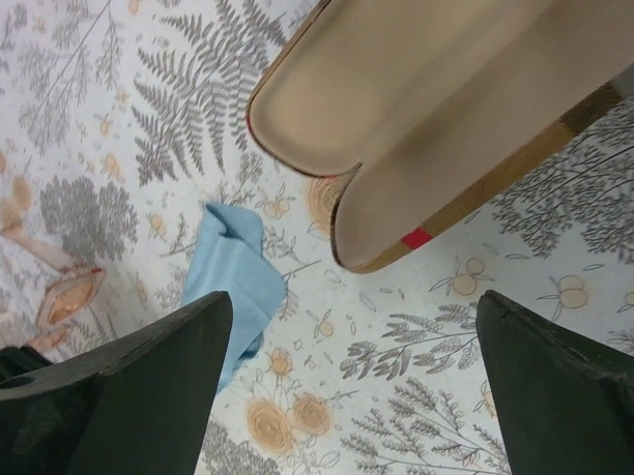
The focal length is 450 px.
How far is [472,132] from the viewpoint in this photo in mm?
168

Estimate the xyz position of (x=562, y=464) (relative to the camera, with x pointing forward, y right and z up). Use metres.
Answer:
(0.083, 0.048, -0.045)

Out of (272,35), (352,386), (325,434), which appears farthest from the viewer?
(325,434)

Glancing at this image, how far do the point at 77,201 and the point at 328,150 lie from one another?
249mm

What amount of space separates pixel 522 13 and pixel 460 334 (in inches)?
5.71

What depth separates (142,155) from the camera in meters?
0.320

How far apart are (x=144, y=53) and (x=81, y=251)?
18.2 cm

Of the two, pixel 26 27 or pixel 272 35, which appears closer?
pixel 272 35

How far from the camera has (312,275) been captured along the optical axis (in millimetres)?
260

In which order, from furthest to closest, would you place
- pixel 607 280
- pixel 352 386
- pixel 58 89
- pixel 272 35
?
pixel 58 89
pixel 352 386
pixel 272 35
pixel 607 280

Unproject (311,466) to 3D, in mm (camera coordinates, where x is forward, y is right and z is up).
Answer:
(294, -3, -152)

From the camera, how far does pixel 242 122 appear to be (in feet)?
0.866

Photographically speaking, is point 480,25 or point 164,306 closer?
point 480,25

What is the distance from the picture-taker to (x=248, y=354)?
0.304 metres

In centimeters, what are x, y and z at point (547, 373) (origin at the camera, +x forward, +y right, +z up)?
(8.9, 4.8, -2.9)

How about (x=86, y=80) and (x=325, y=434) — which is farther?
(x=86, y=80)

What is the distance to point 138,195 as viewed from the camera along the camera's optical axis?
332 mm

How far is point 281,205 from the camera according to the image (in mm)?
261

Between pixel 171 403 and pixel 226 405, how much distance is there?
0.242 m

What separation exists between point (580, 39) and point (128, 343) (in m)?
0.162

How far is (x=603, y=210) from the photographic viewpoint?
171 mm

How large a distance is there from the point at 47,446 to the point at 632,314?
0.199 meters

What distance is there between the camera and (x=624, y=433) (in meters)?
0.063
